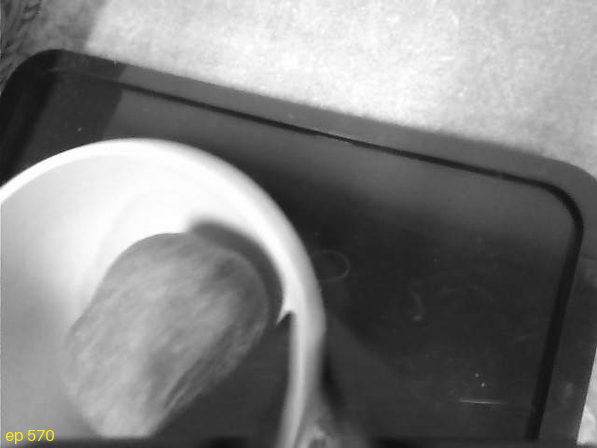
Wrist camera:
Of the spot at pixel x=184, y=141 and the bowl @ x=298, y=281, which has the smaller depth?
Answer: bowl @ x=298, y=281
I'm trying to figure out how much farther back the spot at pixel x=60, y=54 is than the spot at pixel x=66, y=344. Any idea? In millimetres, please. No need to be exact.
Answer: 71
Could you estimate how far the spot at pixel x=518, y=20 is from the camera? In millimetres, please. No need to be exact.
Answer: 176
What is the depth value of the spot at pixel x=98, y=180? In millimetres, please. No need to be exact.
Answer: 138
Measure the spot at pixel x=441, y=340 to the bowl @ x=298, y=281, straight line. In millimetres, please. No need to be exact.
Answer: 76
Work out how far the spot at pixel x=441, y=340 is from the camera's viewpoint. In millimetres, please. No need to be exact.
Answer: 155
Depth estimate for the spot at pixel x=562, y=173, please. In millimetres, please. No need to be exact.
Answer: 155
